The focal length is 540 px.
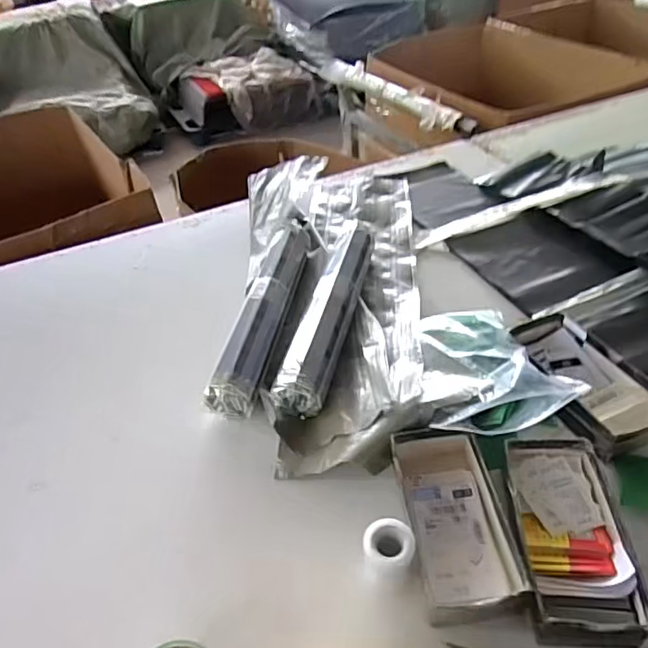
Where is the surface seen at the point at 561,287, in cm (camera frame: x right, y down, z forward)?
(44.0, -6.8, 100.9)

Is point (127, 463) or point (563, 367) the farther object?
point (127, 463)

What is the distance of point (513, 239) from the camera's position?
1136 millimetres

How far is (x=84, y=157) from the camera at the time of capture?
2.119 meters

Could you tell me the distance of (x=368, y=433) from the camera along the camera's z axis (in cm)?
71.4

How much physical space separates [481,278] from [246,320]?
0.466m

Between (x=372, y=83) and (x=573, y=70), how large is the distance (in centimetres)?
79.3

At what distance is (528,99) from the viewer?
90.74 inches

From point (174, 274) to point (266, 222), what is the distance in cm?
25.5

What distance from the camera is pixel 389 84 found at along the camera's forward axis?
2038 mm

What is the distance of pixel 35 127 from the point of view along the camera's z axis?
2007 mm

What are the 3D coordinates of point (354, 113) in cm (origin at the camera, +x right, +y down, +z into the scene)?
(13.6, -95.1, 246.1)

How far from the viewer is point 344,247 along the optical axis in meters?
1.009

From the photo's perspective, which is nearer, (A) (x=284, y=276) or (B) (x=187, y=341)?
(A) (x=284, y=276)

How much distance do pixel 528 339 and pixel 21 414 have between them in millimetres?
831

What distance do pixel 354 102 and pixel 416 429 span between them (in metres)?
2.054

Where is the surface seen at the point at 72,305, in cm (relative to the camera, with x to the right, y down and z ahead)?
(-52.1, -3.9, 112.8)

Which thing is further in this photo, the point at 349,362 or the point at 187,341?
the point at 187,341

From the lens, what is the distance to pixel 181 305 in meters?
1.216

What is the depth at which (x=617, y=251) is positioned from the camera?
103.4cm

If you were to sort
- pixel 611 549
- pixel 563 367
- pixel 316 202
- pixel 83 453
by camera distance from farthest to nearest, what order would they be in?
pixel 316 202, pixel 83 453, pixel 563 367, pixel 611 549

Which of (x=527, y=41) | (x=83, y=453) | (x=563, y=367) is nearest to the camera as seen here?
(x=563, y=367)

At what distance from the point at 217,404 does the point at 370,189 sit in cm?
73.7
